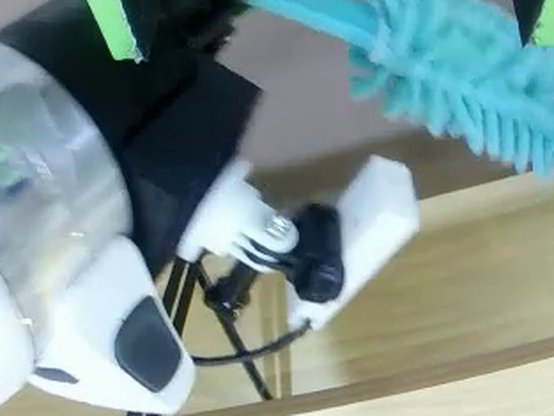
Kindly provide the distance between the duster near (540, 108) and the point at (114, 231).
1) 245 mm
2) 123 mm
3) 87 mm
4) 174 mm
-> 1)
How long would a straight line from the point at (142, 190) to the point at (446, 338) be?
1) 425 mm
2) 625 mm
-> 1)
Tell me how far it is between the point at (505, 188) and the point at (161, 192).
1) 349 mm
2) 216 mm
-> 1)
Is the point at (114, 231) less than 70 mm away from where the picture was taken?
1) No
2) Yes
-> 1)
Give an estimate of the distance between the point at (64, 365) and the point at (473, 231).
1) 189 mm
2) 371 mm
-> 2)
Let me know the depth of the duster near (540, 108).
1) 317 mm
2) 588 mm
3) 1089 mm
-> 1)
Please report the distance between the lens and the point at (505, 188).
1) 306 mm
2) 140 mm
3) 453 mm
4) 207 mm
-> 3)
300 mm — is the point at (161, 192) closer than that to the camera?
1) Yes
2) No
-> 1)
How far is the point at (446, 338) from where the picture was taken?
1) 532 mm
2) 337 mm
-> 1)
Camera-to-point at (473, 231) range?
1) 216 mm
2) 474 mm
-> 2)
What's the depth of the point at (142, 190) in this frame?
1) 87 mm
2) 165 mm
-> 2)
